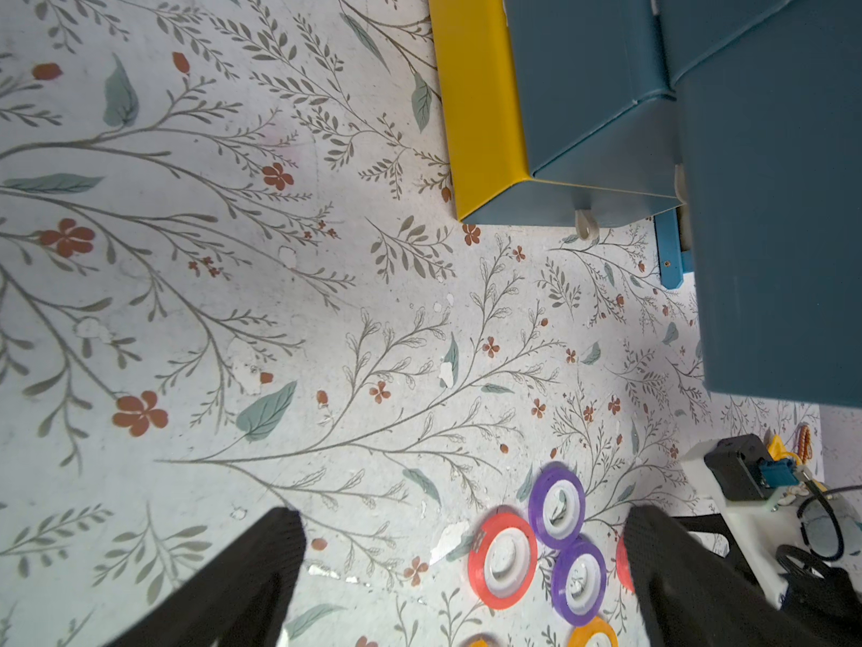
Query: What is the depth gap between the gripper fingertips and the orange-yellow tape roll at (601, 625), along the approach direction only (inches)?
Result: Roughly 3.7 in.
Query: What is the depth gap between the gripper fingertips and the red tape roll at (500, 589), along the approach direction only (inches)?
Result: Roughly 3.1 in.
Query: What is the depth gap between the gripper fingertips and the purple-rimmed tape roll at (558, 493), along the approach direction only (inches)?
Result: Roughly 5.2 in.
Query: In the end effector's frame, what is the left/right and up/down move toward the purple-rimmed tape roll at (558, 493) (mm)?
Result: Move the gripper 66 mm right and 150 mm down.
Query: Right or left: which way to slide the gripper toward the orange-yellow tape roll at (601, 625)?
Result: Should be right.
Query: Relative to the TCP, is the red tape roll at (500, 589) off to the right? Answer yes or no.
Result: yes
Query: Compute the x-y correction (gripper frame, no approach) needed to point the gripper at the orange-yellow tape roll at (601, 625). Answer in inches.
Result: Aligning the claw with the orange-yellow tape roll at (601, 625) in the tool frame takes 4.1 in right and 9.8 in down.
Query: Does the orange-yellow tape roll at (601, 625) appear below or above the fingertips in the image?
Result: The orange-yellow tape roll at (601, 625) appears below the fingertips in the image.
